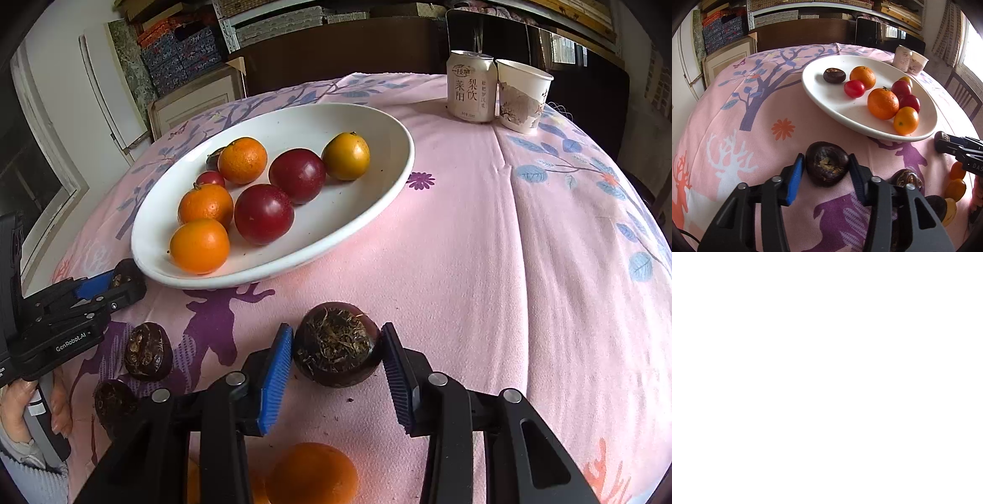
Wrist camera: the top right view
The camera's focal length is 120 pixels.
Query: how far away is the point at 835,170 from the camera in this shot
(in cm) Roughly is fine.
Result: 10
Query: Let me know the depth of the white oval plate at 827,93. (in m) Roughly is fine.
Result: 0.19
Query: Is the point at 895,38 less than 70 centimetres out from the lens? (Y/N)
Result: N
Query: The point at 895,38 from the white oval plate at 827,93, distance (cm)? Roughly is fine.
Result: 246
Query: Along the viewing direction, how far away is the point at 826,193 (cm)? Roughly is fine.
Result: 11
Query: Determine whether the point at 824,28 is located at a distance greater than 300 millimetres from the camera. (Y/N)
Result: Y
